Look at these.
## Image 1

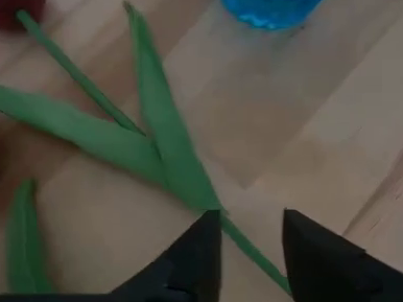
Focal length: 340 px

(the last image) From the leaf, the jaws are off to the right as seen in the photo.
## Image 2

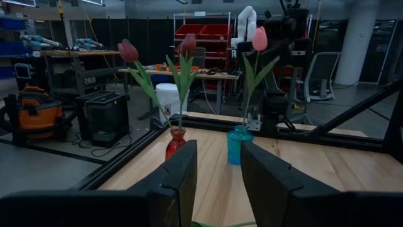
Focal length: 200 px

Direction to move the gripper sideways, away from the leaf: left.
